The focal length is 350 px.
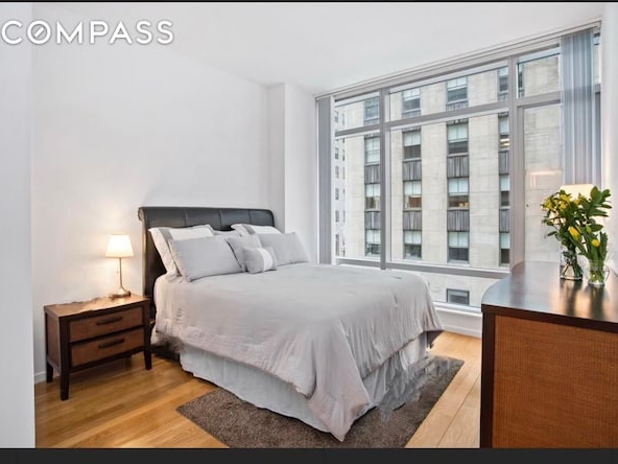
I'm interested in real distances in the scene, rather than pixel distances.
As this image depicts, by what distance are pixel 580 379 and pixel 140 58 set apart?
12.2 feet

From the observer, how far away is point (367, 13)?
272 centimetres

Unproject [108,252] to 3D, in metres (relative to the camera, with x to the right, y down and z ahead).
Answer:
(-1.54, 0.16, 2.72)

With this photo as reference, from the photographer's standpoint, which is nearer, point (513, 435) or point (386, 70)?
point (513, 435)

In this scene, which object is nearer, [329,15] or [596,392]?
[596,392]

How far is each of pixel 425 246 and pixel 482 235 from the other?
0.61m

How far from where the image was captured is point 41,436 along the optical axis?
1859 mm

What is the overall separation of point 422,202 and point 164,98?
9.31 feet

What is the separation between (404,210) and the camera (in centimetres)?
405

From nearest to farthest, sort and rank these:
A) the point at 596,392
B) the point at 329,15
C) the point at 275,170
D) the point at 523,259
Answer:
the point at 596,392, the point at 329,15, the point at 523,259, the point at 275,170

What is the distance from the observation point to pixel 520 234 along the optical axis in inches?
128

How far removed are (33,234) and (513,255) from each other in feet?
13.0

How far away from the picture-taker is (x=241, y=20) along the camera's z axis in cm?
283

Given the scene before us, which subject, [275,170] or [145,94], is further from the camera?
[275,170]

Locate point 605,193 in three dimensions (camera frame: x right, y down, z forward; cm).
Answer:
(145, -19, 170)

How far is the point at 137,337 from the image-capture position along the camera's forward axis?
8.59 feet

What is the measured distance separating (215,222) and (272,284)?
136cm

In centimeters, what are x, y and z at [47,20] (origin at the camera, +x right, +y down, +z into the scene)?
(-193, -156, 263)

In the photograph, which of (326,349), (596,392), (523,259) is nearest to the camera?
(596,392)

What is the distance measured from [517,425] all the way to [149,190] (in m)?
3.13

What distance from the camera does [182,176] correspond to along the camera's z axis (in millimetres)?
3470

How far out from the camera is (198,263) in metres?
2.79

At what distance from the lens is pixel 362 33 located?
3.03 metres
